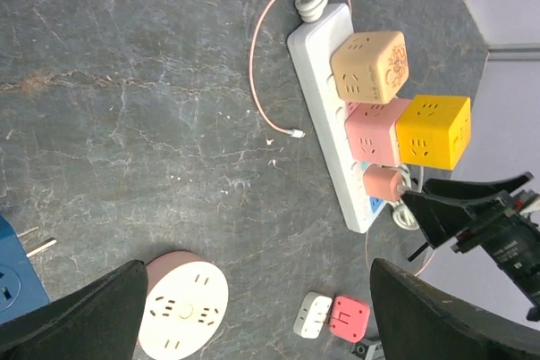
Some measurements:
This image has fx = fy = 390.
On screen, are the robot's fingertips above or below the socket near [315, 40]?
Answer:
below
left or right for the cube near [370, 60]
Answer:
right
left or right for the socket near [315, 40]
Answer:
right
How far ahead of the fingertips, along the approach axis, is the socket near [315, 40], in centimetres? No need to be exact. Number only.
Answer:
30
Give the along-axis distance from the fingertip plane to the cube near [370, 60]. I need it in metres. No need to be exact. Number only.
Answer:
0.27
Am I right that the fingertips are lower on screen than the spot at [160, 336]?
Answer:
no
